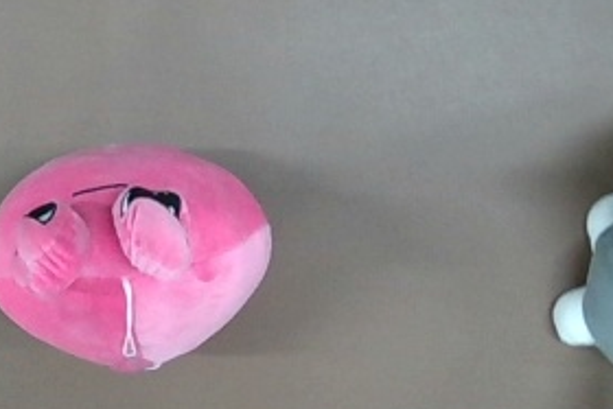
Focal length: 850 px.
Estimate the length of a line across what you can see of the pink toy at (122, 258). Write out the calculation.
Real size ≈ 14.4 cm
Edge pixels: (80, 358), (170, 149)
Apparent size = sqrt((170 - 80)^2 + (358 - 149)^2) = 228 px
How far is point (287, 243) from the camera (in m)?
0.64
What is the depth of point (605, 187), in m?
0.61
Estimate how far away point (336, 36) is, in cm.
62.2
